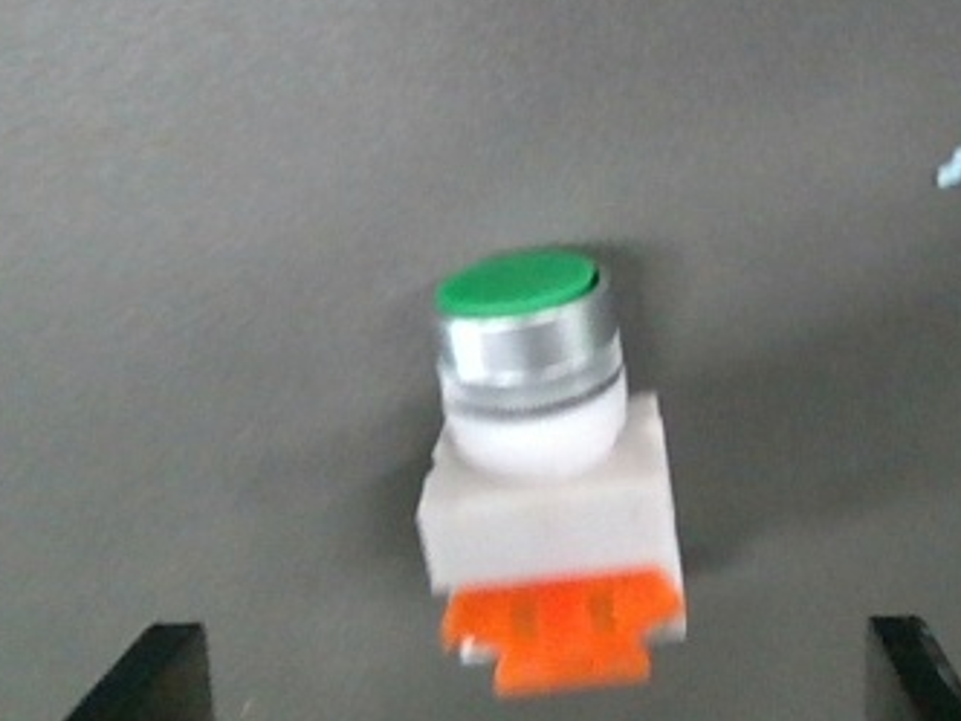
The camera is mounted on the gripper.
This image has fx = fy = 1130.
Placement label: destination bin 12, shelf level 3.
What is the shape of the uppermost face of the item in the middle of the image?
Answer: The uppermost face is round.
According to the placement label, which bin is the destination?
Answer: The destination is bin 12.
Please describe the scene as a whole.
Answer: A push-button switch with a green top, a metallic ring, a white housing and an orange part at its lower end lies on a plain grey surface. Dark gripper fingertips are visible at the lower left and lower right, and a small pale blue item is partly visible at the right edge. The image is slightly blurred.
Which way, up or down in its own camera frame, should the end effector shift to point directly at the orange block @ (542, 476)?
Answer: Up
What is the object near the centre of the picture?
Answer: It is a push-button switch with a green cap, a silver collar and a white body.
